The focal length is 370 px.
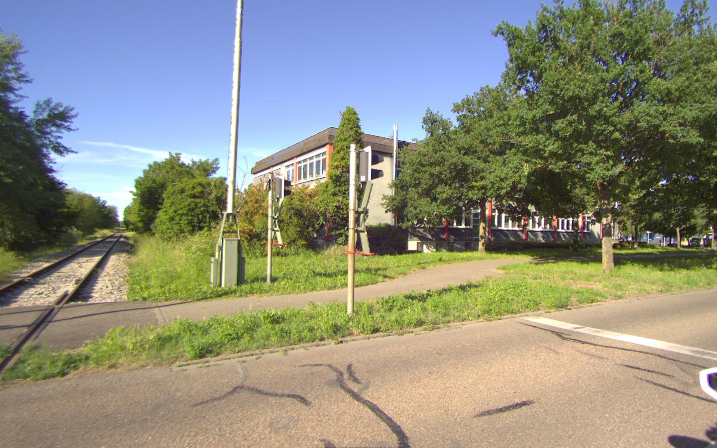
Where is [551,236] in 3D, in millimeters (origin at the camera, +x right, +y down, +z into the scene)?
(22361, 1093, 43220)

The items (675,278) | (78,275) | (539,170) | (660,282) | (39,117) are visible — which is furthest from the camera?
(39,117)

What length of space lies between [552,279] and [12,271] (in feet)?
57.3

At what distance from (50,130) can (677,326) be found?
41797mm

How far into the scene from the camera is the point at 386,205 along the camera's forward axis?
28452 millimetres

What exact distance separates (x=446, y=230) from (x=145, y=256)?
1032 inches

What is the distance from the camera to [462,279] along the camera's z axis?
442 inches

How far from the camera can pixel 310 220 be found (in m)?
19.3

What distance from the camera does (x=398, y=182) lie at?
26.8m

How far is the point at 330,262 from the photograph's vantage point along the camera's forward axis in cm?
1452

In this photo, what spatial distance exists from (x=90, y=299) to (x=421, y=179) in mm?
21068

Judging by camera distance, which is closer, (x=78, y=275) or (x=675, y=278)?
(x=78, y=275)

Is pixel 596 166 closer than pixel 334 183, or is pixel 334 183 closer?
pixel 596 166

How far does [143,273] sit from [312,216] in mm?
9607

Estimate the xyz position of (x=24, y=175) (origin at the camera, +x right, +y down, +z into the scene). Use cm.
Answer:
(-2763, -403, 3012)

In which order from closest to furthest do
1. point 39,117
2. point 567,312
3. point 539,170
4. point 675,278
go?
point 567,312
point 675,278
point 539,170
point 39,117

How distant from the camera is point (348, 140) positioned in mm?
5990

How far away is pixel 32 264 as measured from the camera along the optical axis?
574 inches

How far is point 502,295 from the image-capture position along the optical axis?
7900 millimetres

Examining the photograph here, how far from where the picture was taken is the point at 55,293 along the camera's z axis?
8887 millimetres

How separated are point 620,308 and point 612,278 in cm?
535

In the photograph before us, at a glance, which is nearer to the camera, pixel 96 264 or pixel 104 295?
pixel 104 295

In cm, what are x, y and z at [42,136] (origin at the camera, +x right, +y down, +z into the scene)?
(-2810, -761, 3244)
